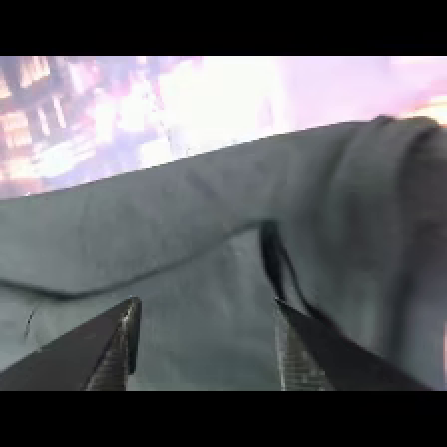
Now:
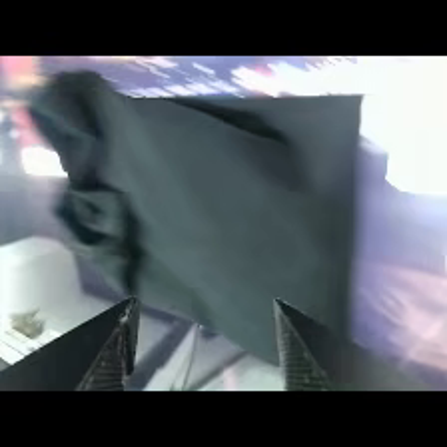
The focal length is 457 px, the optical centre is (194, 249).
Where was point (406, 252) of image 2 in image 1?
hidden
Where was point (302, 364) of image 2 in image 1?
on the gripper
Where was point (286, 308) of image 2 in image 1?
on the gripper
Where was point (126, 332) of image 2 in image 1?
on the gripper
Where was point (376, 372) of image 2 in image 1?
on the gripper
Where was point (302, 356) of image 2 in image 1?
on the gripper
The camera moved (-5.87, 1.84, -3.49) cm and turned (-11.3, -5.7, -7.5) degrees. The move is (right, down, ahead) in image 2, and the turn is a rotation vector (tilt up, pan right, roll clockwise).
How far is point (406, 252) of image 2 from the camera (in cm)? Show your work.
Match in image 1: hidden, so can't triangulate
Depth: about 26.4 cm
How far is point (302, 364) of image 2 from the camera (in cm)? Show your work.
Match in image 1: it moves with the camera, so can't triangulate
Depth: about 16.0 cm
